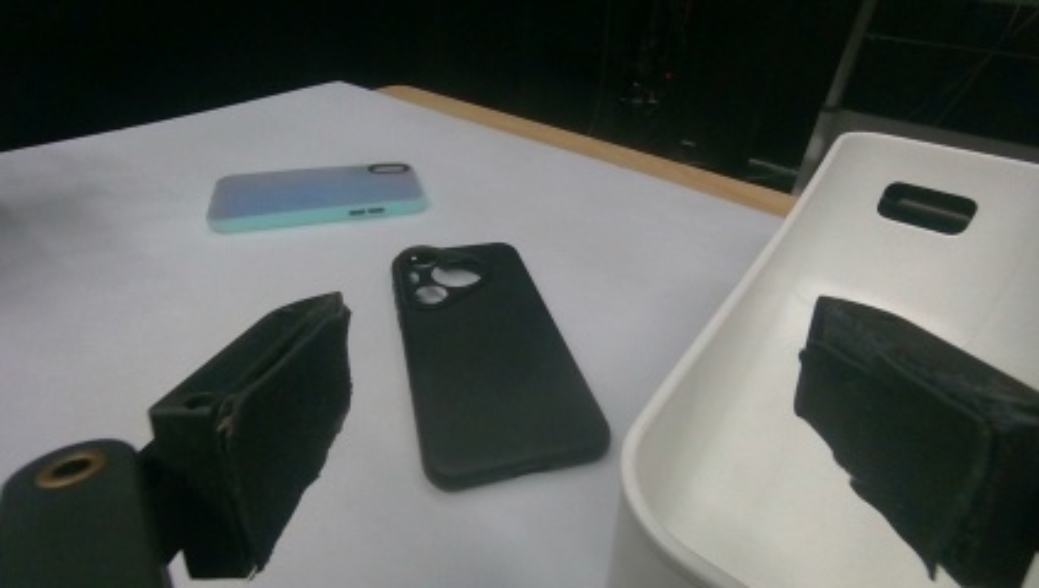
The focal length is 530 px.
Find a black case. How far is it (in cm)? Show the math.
Pixel: (491, 356)
Endpoints: (409, 374), (565, 343)
Apparent span = √((565 − 409)² + (374 − 343)²) = 159 px
Actual span ≈ 7.5 cm
Distance = focal length × actual span / apparent span = 530 × 7.5 / 159 = 25.0 cm
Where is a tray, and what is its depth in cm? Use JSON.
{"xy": [785, 442], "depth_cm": 22.7}
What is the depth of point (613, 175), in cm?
45.4
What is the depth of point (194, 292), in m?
0.299
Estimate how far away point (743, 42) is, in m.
1.631
